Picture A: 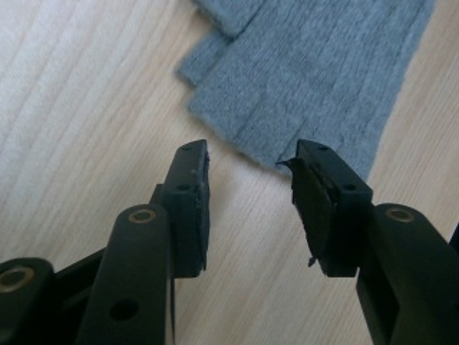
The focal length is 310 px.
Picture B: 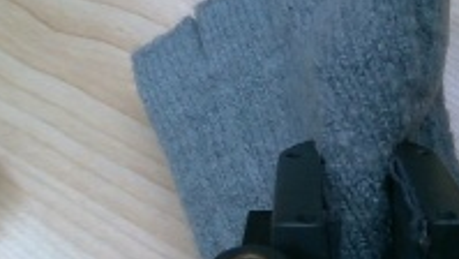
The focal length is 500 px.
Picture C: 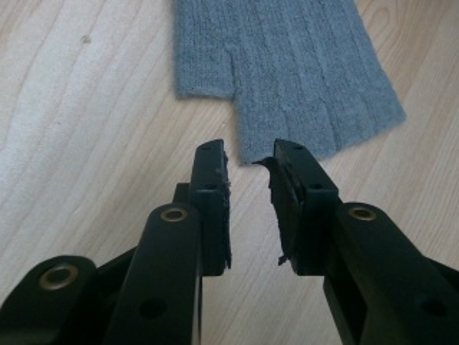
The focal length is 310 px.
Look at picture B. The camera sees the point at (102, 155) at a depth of 17.1 centimeters.
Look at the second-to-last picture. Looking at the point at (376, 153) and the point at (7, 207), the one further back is the point at (7, 207).
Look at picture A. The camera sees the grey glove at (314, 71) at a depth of 14.8 centimeters.
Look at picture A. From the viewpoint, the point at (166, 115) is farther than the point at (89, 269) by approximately 7.0 centimeters.
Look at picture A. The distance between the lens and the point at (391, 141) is 16.3 centimeters.
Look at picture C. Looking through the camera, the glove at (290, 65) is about 15.4 centimeters away.
